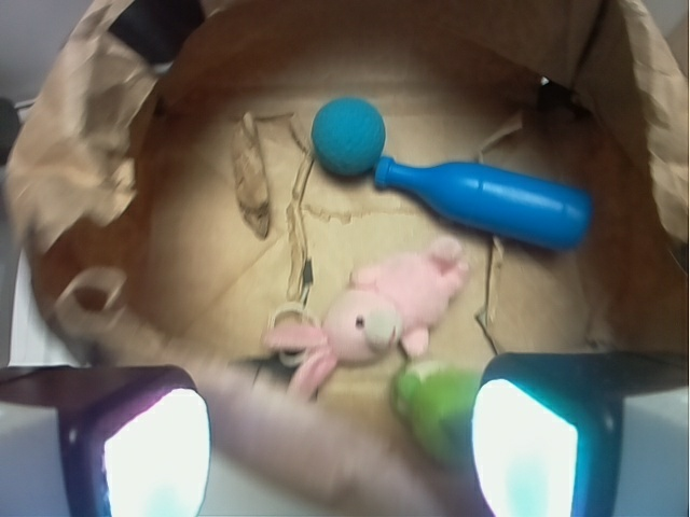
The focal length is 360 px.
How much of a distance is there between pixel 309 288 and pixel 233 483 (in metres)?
0.103

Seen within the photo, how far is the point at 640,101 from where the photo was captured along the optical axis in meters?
0.115

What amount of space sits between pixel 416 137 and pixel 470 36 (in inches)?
2.27

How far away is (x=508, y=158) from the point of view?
203 mm

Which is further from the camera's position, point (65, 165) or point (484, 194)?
point (484, 194)

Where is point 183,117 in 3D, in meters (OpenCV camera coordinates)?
(-0.086, -0.087, 0.208)

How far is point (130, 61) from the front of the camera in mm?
121

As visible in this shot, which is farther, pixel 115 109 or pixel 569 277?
pixel 569 277

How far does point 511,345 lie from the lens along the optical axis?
0.601ft

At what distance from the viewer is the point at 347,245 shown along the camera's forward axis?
19.5 centimetres

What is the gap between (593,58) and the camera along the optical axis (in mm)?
139

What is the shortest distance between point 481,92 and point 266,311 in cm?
18.1

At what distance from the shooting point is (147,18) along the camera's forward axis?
0.117m

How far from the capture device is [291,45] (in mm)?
187

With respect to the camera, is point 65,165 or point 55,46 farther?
point 55,46

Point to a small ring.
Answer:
[287, 318]

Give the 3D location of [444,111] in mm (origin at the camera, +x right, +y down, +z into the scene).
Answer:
(70, -92, 210)

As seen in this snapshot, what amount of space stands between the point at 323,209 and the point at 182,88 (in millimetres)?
107
